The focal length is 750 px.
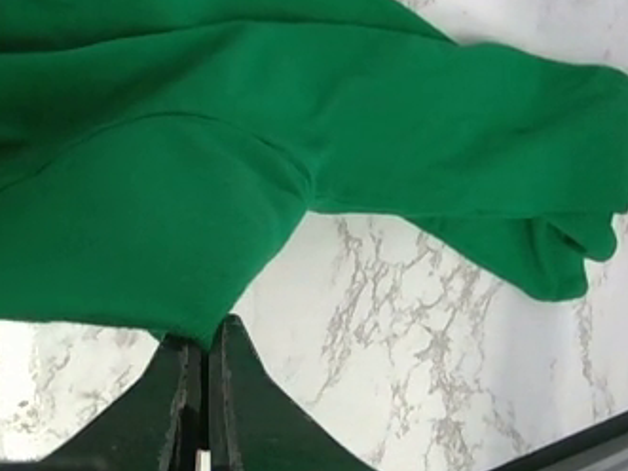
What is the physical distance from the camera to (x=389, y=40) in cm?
42.0

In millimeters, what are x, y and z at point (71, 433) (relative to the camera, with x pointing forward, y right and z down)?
(354, -120, 98)

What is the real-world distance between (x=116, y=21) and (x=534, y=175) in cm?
29.4

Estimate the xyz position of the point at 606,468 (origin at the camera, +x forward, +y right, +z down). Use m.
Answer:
(0.692, 0.256, 0.206)

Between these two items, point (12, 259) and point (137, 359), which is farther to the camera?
point (137, 359)

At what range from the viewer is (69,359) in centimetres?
34.7

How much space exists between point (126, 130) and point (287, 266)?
13.8cm

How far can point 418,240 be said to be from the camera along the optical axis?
48.5cm

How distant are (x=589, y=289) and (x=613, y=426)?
0.494 ft

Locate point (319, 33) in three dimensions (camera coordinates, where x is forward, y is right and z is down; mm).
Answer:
(386, 2, -104)

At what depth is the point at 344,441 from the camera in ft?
1.57

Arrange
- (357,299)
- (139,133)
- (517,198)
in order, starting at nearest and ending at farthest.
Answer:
1. (139,133)
2. (357,299)
3. (517,198)

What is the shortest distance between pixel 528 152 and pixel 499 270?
87mm

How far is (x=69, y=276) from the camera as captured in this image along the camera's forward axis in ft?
0.95

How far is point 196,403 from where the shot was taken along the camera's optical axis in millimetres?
97

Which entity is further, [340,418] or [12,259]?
[340,418]

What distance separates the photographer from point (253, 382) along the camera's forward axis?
0.343ft

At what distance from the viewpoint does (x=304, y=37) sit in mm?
380

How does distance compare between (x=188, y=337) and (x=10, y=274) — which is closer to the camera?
(x=188, y=337)

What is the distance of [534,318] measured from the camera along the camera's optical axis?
1.910 ft

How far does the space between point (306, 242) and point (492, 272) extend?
0.17 meters

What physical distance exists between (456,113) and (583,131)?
11.3 centimetres

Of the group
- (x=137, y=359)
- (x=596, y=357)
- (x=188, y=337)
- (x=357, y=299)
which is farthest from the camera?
(x=596, y=357)
